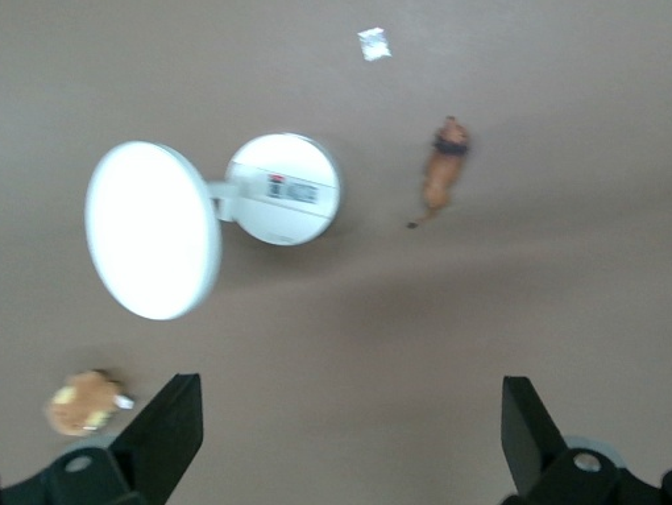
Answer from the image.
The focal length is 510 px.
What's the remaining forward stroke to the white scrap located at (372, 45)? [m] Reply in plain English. Looking down the gripper's axis, the fingertips are behind the white scrap located at (372, 45) by 0.387 m.
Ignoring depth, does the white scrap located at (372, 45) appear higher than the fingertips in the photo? Yes.
